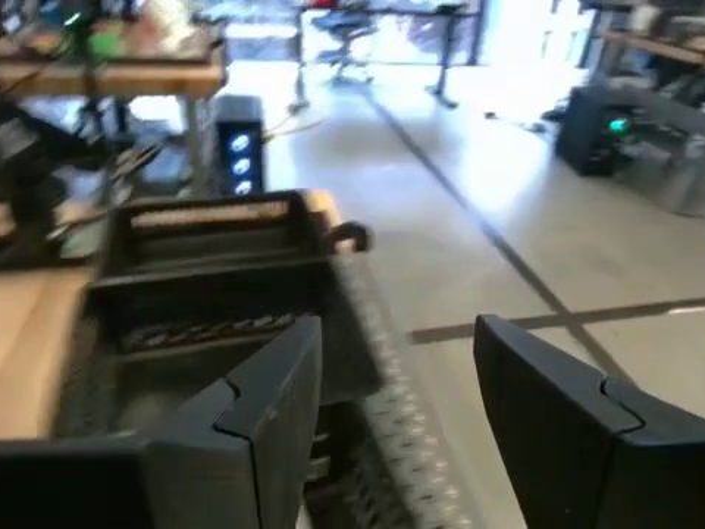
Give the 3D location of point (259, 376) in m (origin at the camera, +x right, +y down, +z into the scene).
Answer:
(-0.015, 0.018, 0.076)

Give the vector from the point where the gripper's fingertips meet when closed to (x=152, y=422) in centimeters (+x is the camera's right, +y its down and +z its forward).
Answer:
(-12.7, 7.2, 16.5)

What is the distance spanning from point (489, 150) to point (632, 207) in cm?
111.3

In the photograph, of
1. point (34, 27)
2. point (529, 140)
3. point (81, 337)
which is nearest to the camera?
point (81, 337)

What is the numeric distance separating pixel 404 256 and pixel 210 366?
2.053 meters

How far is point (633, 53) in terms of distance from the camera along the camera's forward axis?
3.345 metres

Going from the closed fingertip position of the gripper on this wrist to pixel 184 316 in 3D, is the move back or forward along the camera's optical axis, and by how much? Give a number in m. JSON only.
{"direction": "forward", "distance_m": 0.198}

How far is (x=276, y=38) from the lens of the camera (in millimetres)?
4367

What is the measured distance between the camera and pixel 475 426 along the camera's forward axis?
4.933 feet

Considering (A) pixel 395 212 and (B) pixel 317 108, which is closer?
(A) pixel 395 212

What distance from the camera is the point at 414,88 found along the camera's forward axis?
491.5 cm

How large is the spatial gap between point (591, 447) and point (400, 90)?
16.728ft

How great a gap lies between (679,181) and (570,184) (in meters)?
0.646

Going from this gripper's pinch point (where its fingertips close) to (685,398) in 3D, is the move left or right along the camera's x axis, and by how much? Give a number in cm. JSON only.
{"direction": "right", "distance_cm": 117.2}

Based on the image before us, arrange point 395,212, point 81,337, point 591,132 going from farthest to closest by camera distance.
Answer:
point 591,132 > point 395,212 > point 81,337

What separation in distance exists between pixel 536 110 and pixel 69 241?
4.410 meters

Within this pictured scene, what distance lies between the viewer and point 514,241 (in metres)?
2.507

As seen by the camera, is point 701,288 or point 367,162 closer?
point 701,288

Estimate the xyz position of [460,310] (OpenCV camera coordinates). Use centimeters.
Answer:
(45.3, 19.4, 200.3)

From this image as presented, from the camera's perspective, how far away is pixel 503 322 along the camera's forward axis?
4.00 inches

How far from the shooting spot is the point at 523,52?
4.601 m

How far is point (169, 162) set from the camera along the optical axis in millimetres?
2586

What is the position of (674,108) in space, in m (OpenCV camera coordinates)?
(2.042, -0.990, 2.958)

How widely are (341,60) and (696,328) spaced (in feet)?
12.342

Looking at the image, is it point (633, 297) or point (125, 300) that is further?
point (633, 297)

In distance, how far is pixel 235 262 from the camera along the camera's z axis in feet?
1.298

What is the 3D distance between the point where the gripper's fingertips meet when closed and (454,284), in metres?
2.095
